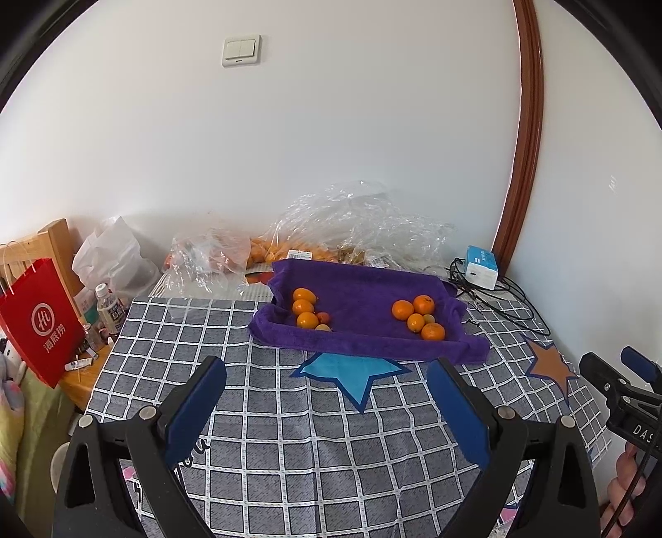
- How much greater is the camera distance to the spot at pixel column 315, row 271 than to the spot at pixel column 234, row 311?
- The spot at pixel column 315, row 271 is 10 cm farther back.
- Depth of the spot at pixel column 186, row 227 from the viewer?
- The depth is 59 cm.
- how far away is the spot at pixel column 226, row 178 from the camera in this shot
- Somewhere near 54 cm.
- what's the real distance the spot at pixel column 315, row 271 to the spot at pixel column 492, row 128
- Somewhere around 65 cm.
- how far away is the spot at pixel column 492, row 128 from the camera in this shot
- Somewhere near 50 cm.
